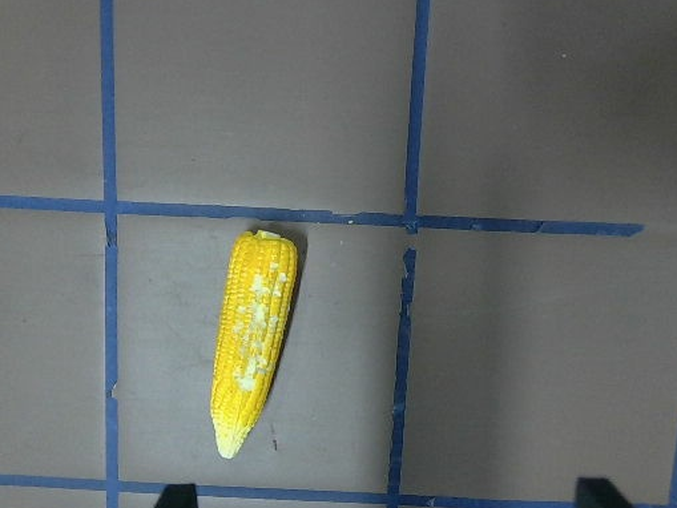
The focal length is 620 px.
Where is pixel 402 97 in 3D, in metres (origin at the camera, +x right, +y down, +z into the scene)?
(0.049, -0.119, 0.477)

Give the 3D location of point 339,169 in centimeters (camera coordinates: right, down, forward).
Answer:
(0.1, -6.6, 48.4)

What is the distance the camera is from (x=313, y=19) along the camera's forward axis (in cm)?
46.9

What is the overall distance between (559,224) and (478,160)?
82mm

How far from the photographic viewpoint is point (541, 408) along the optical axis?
509 millimetres

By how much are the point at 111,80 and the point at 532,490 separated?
0.48 m

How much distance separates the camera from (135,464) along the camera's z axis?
51.5cm

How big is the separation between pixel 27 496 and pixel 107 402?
113mm

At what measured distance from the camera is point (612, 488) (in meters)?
0.14

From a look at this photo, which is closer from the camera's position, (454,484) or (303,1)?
(303,1)

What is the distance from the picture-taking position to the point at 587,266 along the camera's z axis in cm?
49.4

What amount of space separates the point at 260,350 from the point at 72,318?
0.535 feet

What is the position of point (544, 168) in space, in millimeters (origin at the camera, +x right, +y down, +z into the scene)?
(160, -67, 484)

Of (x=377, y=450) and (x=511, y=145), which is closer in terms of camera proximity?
(x=511, y=145)

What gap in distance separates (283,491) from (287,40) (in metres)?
0.37

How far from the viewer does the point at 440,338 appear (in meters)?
0.50

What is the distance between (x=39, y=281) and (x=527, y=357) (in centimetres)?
40.0

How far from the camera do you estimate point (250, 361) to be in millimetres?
462

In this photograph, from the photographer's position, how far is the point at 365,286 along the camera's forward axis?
496 millimetres

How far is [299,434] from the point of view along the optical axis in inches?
20.15

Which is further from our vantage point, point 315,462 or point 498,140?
point 315,462
